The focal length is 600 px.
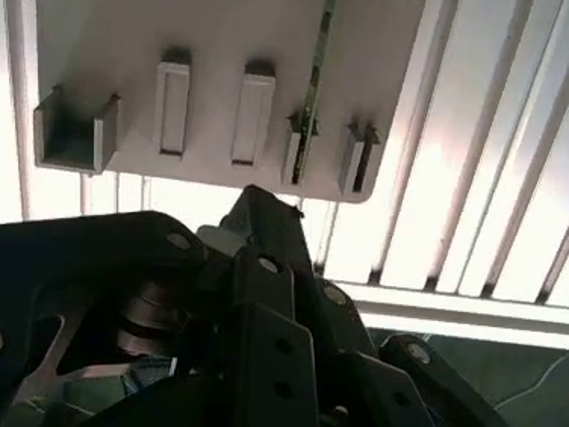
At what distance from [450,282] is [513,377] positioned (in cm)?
129.5

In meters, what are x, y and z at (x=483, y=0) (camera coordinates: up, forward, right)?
(0.113, 0.340, 0.106)

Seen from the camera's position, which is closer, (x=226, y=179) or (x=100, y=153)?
(x=100, y=153)

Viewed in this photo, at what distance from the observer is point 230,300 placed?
110 millimetres

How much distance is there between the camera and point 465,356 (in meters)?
1.534

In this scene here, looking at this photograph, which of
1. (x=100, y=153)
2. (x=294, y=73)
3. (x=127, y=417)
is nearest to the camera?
(x=127, y=417)

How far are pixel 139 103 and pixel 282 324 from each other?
0.274 meters

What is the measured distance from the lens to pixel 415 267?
0.418 meters

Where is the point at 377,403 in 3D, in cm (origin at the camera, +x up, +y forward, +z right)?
(-3.0, 9.3, 1.4)

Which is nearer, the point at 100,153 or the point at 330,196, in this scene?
the point at 100,153

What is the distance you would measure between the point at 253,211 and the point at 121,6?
21.6cm

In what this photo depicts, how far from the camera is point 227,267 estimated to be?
0.125m

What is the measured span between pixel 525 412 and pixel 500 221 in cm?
142.0

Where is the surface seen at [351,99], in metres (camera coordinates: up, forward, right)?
(0.065, 0.354, 0.038)

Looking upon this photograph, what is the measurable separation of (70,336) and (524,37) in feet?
1.062

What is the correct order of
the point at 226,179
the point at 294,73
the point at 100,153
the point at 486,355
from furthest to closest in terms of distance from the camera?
the point at 486,355 → the point at 226,179 → the point at 294,73 → the point at 100,153

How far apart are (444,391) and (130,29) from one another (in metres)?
0.277

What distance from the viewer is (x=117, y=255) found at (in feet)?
0.334

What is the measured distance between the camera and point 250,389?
8.0cm

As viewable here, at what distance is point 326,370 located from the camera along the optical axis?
112 mm

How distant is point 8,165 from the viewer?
0.370 m

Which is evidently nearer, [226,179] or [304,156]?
[304,156]

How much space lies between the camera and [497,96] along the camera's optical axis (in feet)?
1.199
